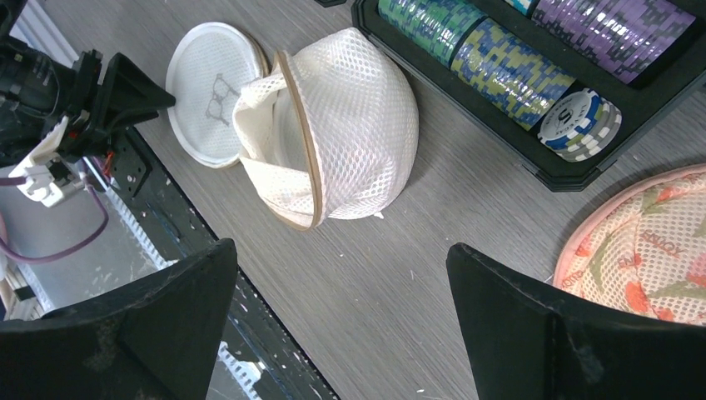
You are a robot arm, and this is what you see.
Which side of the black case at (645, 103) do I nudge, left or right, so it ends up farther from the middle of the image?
Left.
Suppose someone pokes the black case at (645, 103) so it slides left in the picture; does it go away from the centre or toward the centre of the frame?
Toward the centre.
